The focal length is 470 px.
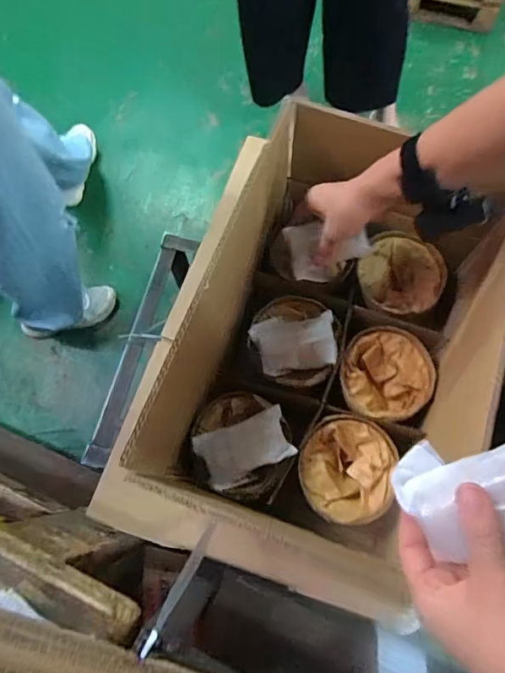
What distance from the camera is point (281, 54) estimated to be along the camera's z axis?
51.63 inches

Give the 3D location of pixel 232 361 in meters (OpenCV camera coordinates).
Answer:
(-0.023, 0.030, 0.583)

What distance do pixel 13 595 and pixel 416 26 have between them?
1.872m

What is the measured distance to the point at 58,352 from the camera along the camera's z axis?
52.01 inches

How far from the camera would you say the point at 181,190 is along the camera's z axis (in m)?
1.440

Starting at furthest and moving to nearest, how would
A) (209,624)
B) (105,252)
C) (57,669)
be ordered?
(105,252), (209,624), (57,669)

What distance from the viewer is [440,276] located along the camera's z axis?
61.0cm

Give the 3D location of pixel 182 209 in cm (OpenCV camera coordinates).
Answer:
(-20.4, -37.8, 139.8)

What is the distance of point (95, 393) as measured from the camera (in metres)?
1.317

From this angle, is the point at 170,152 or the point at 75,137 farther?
the point at 170,152

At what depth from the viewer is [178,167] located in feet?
4.874

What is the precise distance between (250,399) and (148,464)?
142mm

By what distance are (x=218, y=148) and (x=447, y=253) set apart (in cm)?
111.0

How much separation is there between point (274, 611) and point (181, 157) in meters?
1.283

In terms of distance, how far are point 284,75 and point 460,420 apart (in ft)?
3.982

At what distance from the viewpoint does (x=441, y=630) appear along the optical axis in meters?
0.282

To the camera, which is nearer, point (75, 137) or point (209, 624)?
point (209, 624)

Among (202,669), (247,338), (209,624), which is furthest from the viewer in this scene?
(209,624)

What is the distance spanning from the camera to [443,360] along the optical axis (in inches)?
22.43

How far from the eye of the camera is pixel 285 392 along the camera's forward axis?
587mm

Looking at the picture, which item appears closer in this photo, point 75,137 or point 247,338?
point 247,338

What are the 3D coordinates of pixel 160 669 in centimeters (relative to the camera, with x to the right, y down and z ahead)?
(-7.2, 26.5, 39.2)

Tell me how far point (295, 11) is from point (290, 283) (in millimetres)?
1011
